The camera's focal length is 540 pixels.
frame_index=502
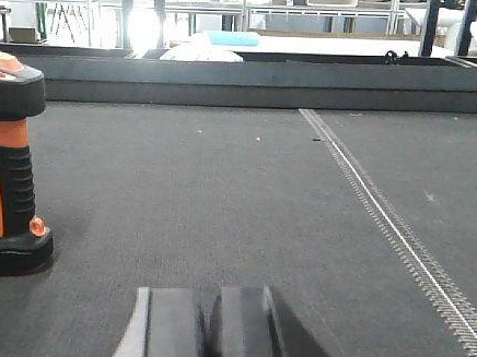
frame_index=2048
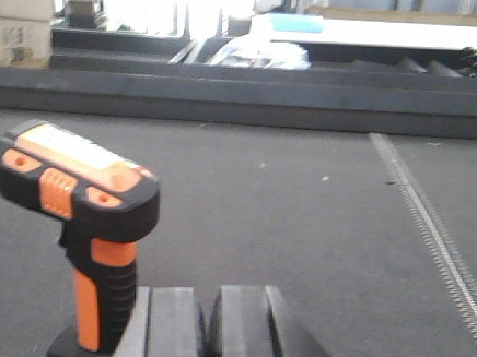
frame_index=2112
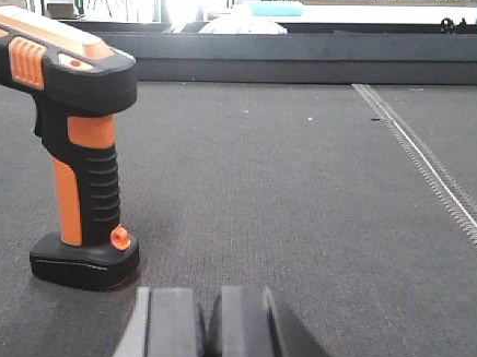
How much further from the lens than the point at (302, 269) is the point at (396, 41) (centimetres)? 51.2
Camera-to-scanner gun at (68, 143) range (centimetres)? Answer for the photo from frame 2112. 33.3
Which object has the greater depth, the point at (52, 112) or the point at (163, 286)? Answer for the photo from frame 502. point at (52, 112)
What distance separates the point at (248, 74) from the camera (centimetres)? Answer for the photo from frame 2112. 94.1
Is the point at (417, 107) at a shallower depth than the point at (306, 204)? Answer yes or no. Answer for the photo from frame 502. no
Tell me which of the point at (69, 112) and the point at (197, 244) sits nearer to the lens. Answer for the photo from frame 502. point at (197, 244)
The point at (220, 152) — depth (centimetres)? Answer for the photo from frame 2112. 62.6
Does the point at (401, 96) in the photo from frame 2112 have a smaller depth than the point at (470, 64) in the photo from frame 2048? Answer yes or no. yes
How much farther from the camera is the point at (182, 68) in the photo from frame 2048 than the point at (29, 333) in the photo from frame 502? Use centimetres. 83.4
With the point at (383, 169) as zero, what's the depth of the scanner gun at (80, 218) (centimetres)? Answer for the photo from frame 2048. -48.4
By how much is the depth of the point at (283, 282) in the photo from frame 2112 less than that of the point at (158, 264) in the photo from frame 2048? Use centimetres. 15.4
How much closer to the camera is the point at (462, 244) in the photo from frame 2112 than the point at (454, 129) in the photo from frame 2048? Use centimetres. 49.7
